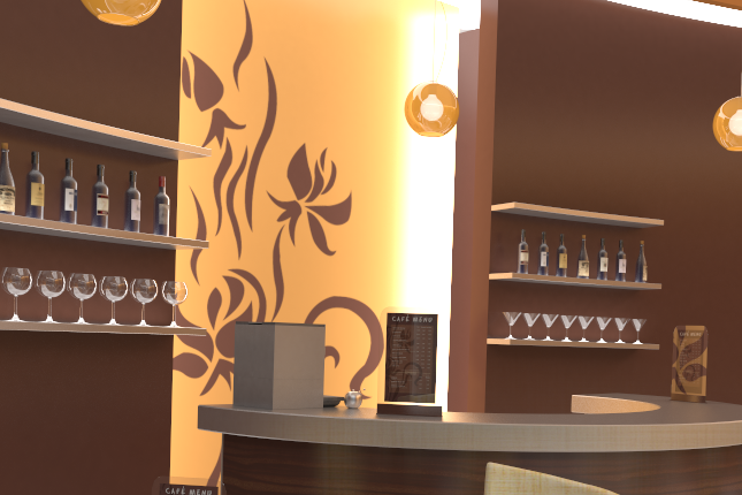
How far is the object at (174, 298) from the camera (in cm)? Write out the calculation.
Edge pixels: (174, 280), (174, 327)
Physical span ~ 22.5 cm
Span in the image = 327 - 280 = 47 px
Focal length ~ 1020 px
Distance = focal length * physical span / span in the image = 1020 * 22.5 / 47 = 488.3 cm
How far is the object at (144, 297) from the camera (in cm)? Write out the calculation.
Edge pixels: (144, 278), (144, 326)
Physical span ~ 22.5 cm
Span in the image = 326 - 278 = 48 px
Distance = focal length * physical span / span in the image = 1020 * 22.5 / 48 = 478.1 cm
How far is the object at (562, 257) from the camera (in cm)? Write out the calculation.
Edge pixels: (562, 233), (560, 276)
Physical span ~ 29.2 cm
Span in the image = sqrt((562 - 560)**2 + (276 - 233)**2) = 43 px
Distance = focal length * physical span / span in the image = 1020 * 29.2 / 43 = 692.7 cm
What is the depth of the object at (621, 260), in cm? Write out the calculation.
Edge pixels: (622, 239), (620, 281)
Physical span ~ 29.3 cm
Span in the image = sqrt((622 - 620)**2 + (281 - 239)**2) = 42 px
Distance = focal length * physical span / span in the image = 1020 * 29.3 / 42 = 711.6 cm
